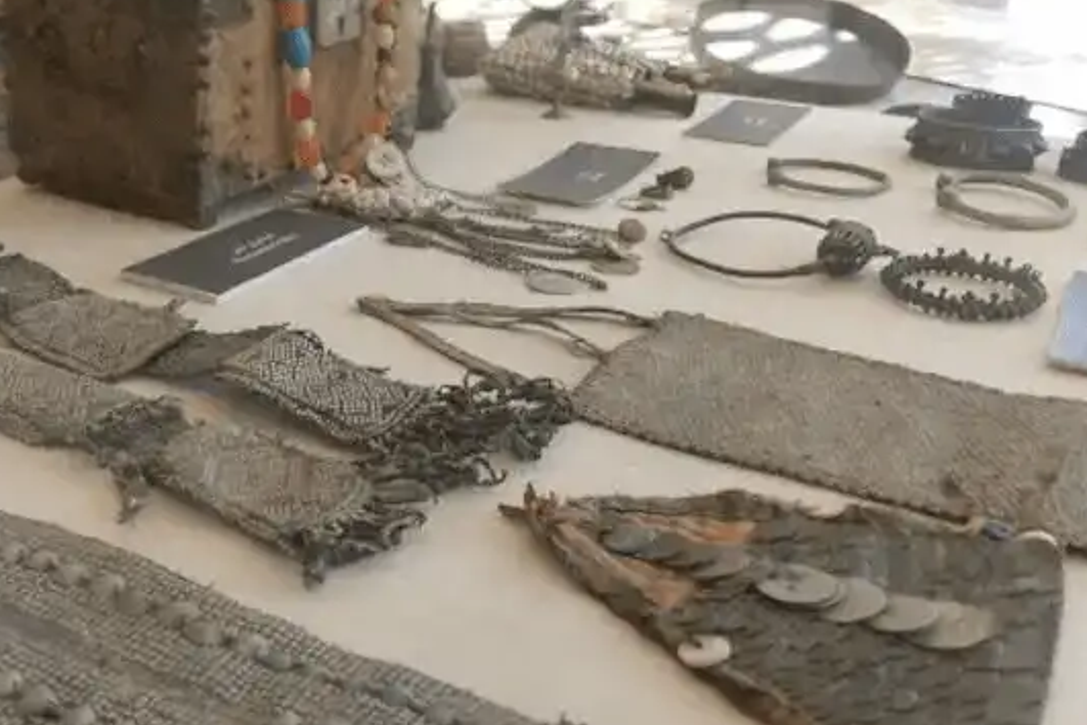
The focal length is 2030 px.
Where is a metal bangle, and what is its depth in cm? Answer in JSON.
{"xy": [830, 248], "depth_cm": 111.7}
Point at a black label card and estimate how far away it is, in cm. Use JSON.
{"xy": [582, 175], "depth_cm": 130.9}
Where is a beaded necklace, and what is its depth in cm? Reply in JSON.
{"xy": [303, 56], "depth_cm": 121.0}
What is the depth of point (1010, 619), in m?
0.817
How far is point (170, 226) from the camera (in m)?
1.196
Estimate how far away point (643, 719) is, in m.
0.781
